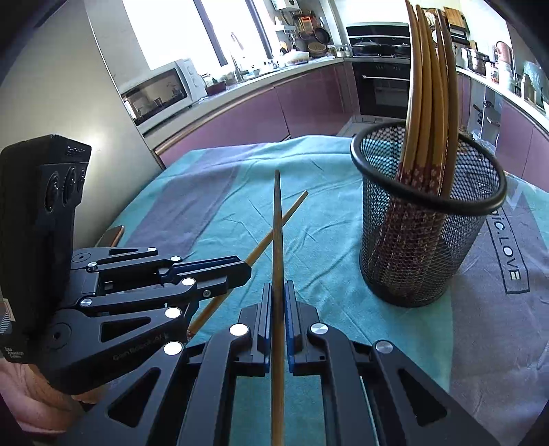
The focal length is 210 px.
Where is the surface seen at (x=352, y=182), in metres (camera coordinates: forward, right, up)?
(0.207, 0.081, 0.058)

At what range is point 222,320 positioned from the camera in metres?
0.147

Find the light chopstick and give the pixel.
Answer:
(260, 248)

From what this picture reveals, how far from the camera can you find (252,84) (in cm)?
75.1

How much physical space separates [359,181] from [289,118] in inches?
40.52

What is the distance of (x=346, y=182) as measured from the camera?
21.0cm

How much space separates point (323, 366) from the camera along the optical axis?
0.061 meters

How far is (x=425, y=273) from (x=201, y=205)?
25.3cm

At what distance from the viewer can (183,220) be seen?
25.2 cm

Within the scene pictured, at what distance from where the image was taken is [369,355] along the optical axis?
0.202 ft

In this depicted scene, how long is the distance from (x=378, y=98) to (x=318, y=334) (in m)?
2.306

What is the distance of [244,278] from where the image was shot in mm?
134

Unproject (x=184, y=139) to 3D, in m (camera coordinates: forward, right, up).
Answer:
(0.590, -0.299, 0.319)

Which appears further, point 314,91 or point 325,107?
point 325,107

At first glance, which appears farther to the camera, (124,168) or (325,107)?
(325,107)

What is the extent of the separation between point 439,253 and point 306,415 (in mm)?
117

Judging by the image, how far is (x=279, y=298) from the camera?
0.343ft

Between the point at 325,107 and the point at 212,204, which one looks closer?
the point at 212,204
